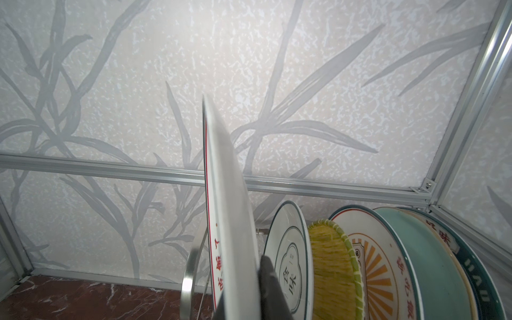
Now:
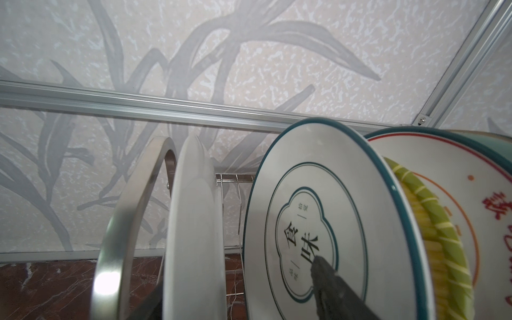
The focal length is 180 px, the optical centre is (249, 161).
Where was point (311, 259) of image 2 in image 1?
[292, 291]
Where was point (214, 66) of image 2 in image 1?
[245, 150]
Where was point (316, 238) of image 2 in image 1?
[295, 277]
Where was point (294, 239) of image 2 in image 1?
[287, 279]
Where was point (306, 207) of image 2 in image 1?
[293, 257]
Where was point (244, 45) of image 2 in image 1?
[265, 137]
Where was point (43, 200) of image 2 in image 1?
[129, 236]
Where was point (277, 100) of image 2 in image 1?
[291, 170]
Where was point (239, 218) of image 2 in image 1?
hidden
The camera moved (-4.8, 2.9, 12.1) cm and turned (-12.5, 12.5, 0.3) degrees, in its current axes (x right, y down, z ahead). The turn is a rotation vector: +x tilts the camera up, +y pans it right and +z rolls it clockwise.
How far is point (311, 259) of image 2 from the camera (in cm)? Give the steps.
In image 1: (292, 291)
Lens distortion: small, but non-square pixels can throw off triangulation
Depth by eye ≈ 14.3 cm
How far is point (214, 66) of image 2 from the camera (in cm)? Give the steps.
In image 1: (245, 150)
Lens distortion: small, but non-square pixels can throw off triangulation
Depth by eye ≈ 30.5 cm
